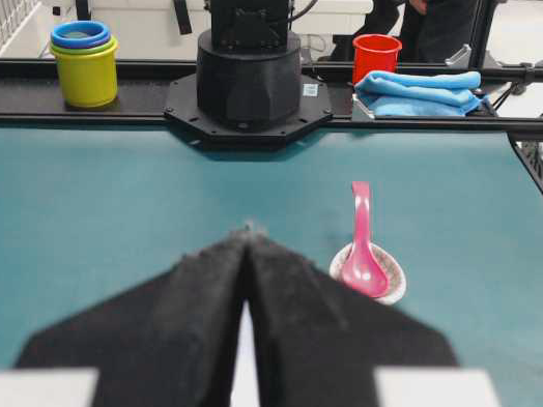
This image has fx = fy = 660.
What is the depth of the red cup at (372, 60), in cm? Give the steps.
True span ≈ 5.6 cm
Edges: (353, 60), (397, 60)
Span in pixels = 397 − 353 = 44 px
Depth = focal length × true span / span in pixels = 660 × 5.6 / 44 = 84.0 cm
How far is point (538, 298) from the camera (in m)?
0.55
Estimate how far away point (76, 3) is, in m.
1.29
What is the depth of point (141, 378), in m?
0.06
